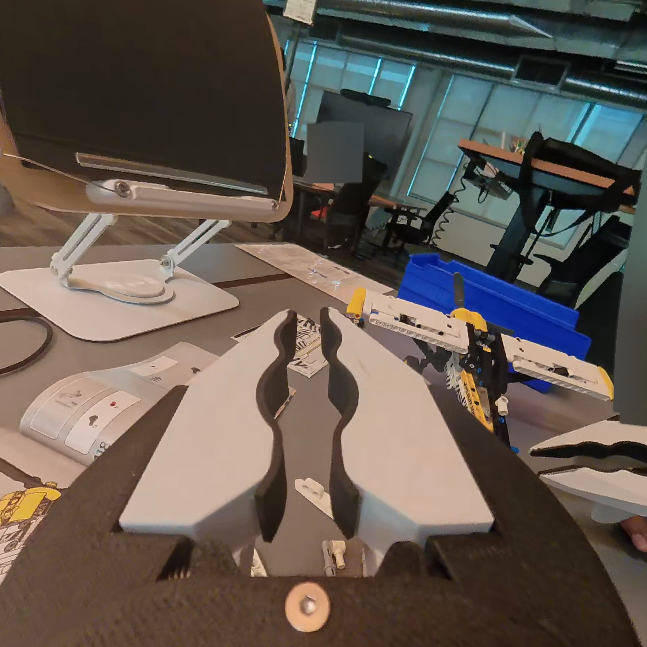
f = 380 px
* **the spot at (547, 309) depth (from camera):** 70.9 centimeters
* **the spot at (277, 509) depth (from camera):** 7.5 centimeters
* **the spot at (588, 199) depth (from camera):** 166.3 centimeters
* **the spot at (579, 542) depth (from camera):** 6.1 centimeters
